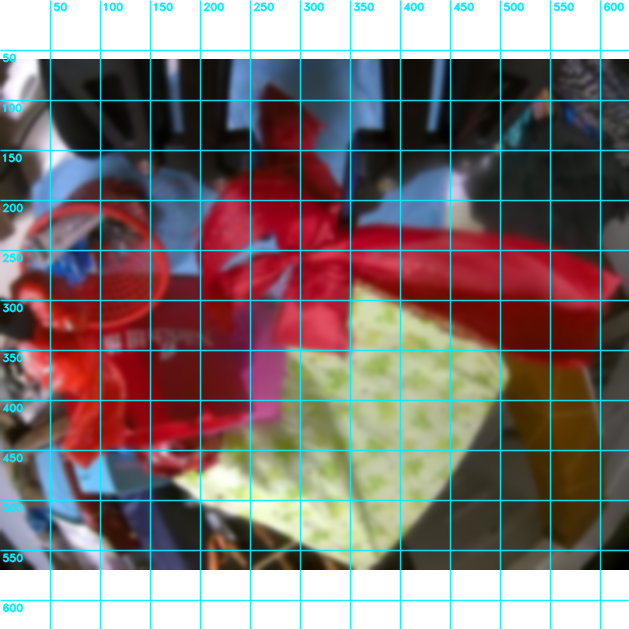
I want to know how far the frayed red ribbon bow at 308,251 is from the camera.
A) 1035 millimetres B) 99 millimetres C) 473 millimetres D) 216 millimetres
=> B)
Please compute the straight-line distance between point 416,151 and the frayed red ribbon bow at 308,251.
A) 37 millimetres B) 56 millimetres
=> B)
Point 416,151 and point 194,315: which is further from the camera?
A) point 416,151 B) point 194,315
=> B)
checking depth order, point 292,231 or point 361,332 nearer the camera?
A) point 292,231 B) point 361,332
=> A)
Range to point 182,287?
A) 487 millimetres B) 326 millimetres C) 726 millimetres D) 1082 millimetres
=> A)
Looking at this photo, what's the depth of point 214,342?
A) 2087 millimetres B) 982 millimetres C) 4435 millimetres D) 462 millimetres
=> D)
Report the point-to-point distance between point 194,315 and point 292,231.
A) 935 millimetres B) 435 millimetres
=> B)
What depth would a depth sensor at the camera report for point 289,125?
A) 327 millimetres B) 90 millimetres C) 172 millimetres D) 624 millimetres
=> B)
